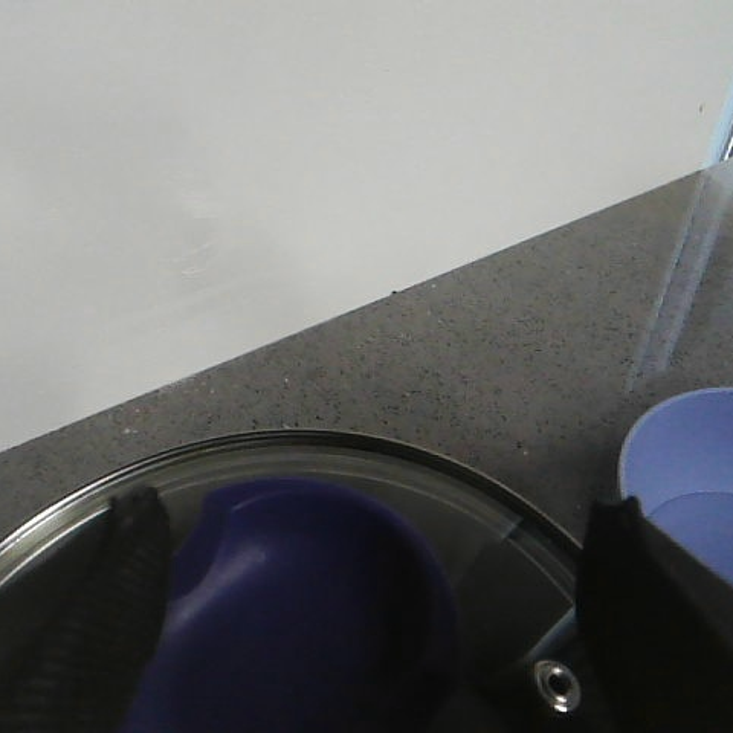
[INFO] claw alignment to the blue knob at (301, 611): 1.6 centimetres to the left / 4.1 centimetres down
[INFO] the blue knob at (301, 611) forward offset from fingertips along the approach axis: 3.5 centimetres
